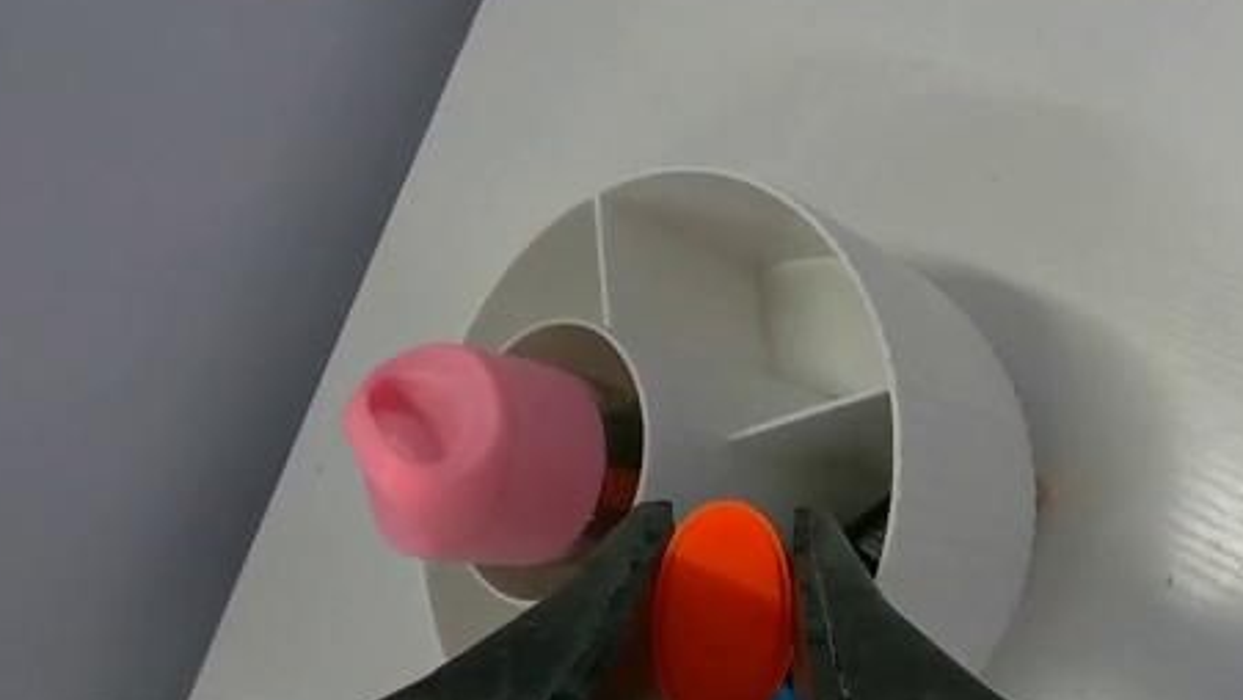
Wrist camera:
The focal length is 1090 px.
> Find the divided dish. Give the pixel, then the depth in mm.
(957, 389), 234 millimeters
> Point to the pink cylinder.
(469, 458)
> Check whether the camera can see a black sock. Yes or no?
no
